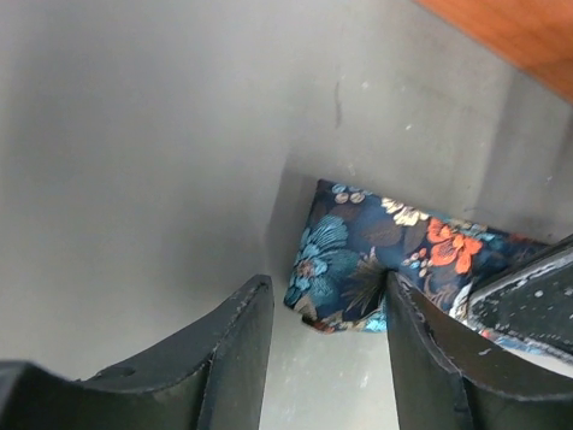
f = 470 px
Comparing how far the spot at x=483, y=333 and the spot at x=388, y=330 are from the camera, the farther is the spot at x=483, y=333.
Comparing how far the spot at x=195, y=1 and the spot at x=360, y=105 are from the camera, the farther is the spot at x=360, y=105.
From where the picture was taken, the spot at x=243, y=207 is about 149 mm away.
